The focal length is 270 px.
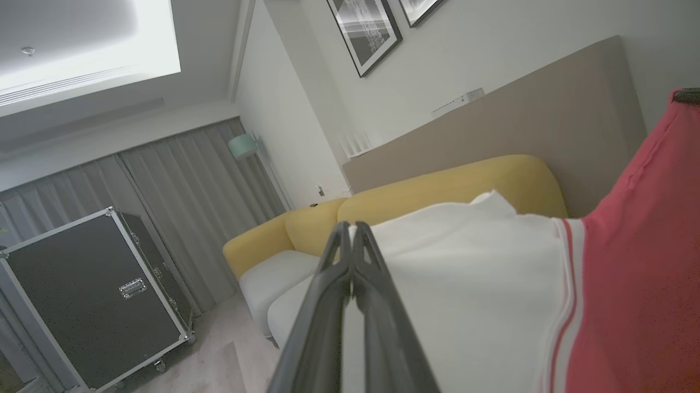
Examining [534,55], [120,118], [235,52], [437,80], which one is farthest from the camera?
[120,118]

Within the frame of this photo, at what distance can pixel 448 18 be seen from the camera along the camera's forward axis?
1172mm

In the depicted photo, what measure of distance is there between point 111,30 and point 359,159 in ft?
6.230

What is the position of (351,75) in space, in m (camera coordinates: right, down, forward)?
(0.014, -0.910, 1.823)

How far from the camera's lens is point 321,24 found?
6.029 feet

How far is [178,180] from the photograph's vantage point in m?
3.095

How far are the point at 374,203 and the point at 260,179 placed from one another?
2.605m

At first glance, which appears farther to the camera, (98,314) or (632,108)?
(98,314)

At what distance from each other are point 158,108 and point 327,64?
2.199m

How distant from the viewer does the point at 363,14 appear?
1.485 metres

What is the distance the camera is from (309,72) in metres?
1.900

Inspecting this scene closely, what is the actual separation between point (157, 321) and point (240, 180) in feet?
6.207

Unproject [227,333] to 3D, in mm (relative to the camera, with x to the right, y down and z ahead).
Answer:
(-1020, 1047, 2190)

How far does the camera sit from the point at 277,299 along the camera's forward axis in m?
1.443

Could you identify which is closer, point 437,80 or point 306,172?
point 437,80

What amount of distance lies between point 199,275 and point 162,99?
2.001m

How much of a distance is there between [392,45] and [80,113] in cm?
294.7

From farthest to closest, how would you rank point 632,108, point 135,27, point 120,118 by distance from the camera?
1. point 120,118
2. point 135,27
3. point 632,108

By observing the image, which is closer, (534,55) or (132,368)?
(534,55)

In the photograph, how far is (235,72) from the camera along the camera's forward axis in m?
2.727

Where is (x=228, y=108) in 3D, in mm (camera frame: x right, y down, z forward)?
(-1561, -1274, 3400)

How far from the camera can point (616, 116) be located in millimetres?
670

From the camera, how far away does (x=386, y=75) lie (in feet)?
5.213
